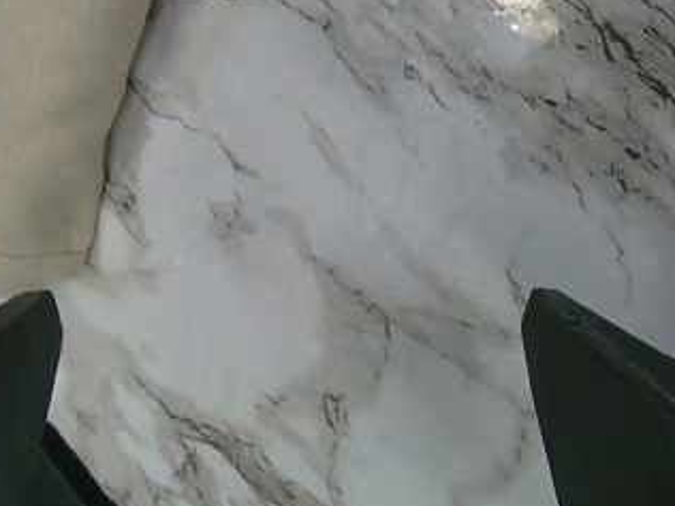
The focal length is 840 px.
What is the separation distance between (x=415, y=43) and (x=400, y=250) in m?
0.052

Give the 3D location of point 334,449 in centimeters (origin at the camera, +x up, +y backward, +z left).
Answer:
(-5.7, -24.8, 0.1)

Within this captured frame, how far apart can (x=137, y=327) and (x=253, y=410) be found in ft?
0.159

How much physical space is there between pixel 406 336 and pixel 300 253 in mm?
36

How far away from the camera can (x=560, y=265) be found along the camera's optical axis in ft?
0.618

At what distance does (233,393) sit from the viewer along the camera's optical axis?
0.862 ft

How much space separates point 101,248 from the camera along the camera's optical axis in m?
0.271

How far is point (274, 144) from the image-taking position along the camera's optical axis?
0.218 m

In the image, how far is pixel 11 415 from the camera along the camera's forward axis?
12.6 cm

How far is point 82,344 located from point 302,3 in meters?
0.158

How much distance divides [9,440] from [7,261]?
153mm

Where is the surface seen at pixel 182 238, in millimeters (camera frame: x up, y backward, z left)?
(5, -249, 46)

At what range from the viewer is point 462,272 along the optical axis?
20.2cm

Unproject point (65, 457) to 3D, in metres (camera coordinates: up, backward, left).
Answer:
(-0.081, -0.333, 0.108)

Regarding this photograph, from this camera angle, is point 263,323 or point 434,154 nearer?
point 434,154

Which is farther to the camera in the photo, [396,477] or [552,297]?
[396,477]

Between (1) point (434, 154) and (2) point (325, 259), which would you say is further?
(2) point (325, 259)

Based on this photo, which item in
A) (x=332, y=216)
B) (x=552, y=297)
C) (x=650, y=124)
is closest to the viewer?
(x=552, y=297)

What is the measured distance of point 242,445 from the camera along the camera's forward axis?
269mm

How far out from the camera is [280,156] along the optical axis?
0.218 meters

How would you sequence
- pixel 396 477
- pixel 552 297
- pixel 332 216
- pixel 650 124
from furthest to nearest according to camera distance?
1. pixel 396 477
2. pixel 332 216
3. pixel 650 124
4. pixel 552 297

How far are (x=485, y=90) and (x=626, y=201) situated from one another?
0.124 ft

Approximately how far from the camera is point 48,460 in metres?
0.341
